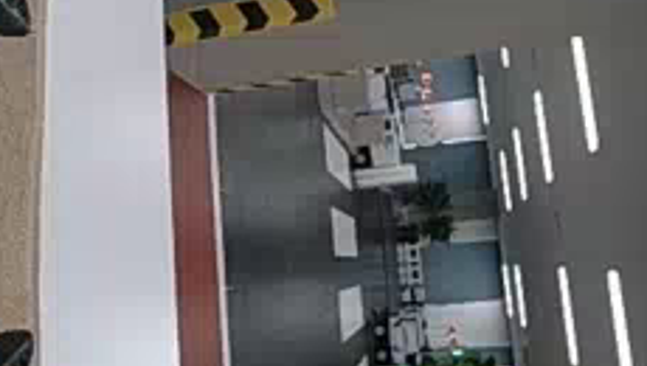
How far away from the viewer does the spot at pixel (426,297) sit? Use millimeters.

9773 millimeters.

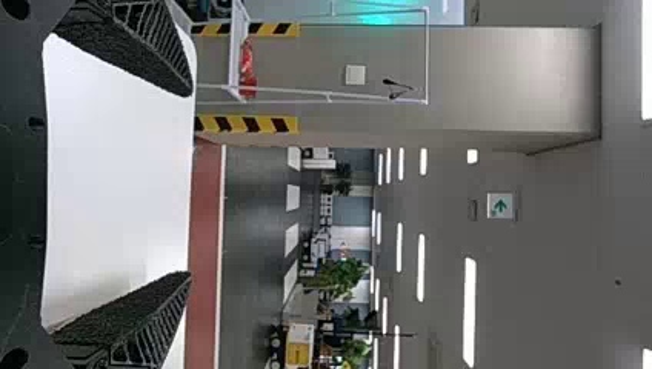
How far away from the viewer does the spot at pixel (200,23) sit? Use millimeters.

2184 millimeters.

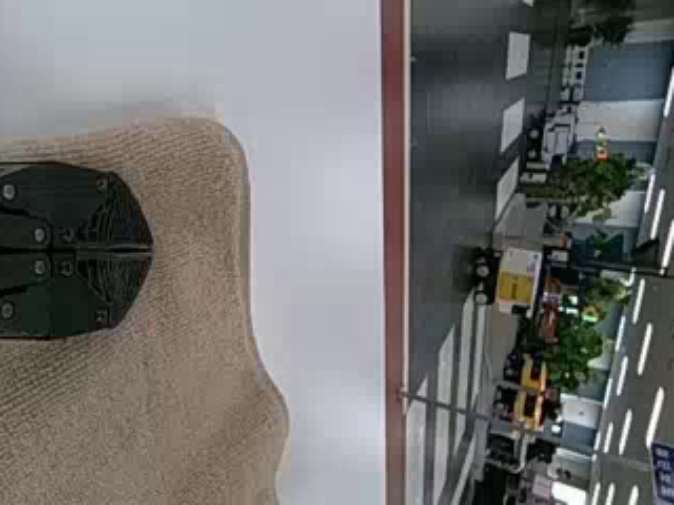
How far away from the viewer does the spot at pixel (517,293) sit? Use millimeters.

5446 millimeters.

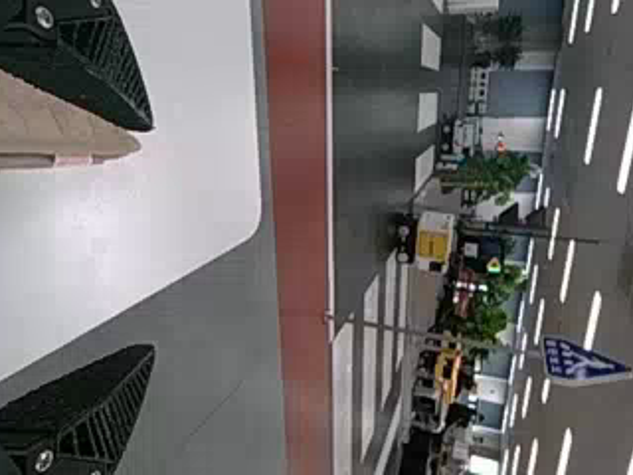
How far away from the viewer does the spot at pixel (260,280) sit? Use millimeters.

2295 millimeters.

